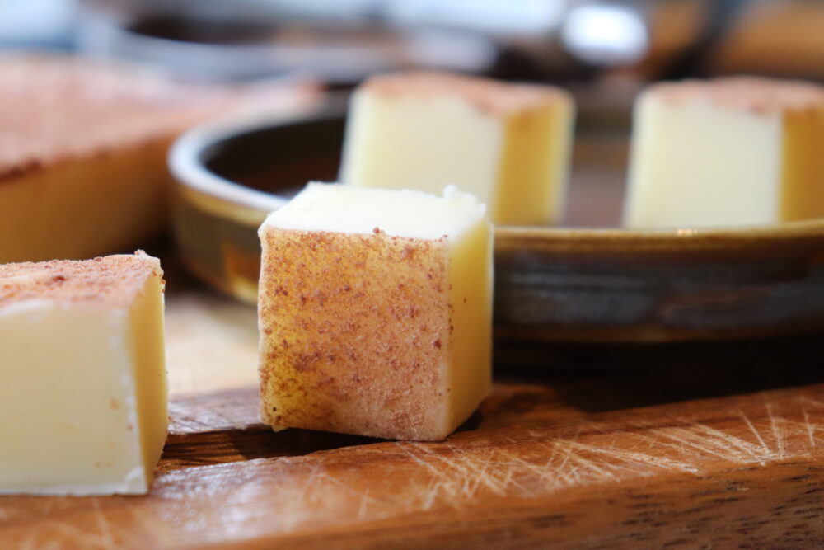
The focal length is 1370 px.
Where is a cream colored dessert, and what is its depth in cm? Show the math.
Position in the image: (374, 312)
Edges: (354, 431), (396, 191)
Apparent size = √((396 - 354)² + (431 - 191)²) = 244 px
Real size ≈ 3.2 cm
Depth = focal length × real size / apparent size = 1370 × 3.2 / 244 = 18.0 cm
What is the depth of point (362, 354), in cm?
18.0
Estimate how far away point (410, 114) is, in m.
0.263
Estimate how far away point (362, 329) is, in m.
0.179
